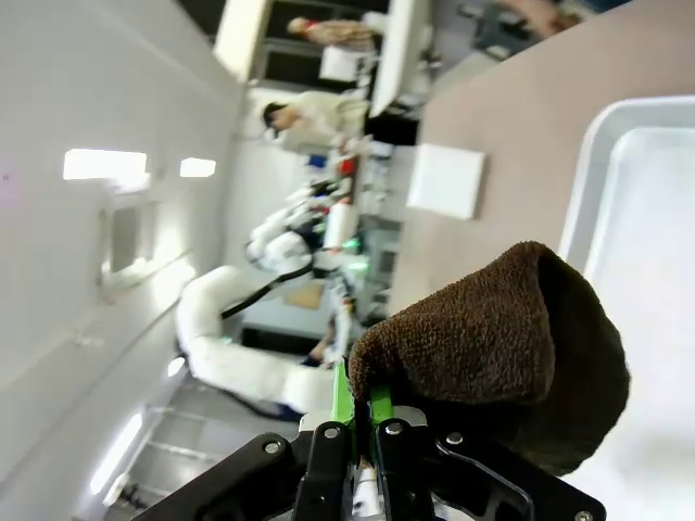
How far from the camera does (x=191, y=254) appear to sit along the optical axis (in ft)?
15.03

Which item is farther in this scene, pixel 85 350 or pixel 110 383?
pixel 110 383

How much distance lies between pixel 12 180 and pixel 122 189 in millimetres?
1243

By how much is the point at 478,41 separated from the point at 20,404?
316.0 cm

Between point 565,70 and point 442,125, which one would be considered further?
point 442,125

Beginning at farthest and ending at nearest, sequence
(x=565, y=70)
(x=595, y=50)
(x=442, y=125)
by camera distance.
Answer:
(x=442, y=125)
(x=565, y=70)
(x=595, y=50)

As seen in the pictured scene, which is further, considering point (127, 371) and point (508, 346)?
point (127, 371)

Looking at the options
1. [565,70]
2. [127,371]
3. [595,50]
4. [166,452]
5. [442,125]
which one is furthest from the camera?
[166,452]

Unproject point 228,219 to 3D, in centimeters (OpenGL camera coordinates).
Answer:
(-180.9, 73.5, -581.1)

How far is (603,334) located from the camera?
4.97 inches

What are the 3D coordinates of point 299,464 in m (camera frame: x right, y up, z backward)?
(-0.013, -0.051, -0.095)

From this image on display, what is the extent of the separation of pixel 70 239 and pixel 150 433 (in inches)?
92.94

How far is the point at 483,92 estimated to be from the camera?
61.6 centimetres

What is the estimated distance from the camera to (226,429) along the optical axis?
3901mm

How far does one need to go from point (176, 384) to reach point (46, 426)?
2535 millimetres

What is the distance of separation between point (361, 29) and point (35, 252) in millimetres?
3618

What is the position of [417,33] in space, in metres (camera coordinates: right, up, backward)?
(0.317, 1.072, -1.573)

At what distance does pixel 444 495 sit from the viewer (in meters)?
0.09

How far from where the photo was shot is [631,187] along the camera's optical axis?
0.874ft

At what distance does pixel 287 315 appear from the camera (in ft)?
19.40

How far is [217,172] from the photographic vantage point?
511.5 cm

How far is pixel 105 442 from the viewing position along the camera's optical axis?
2.58 m
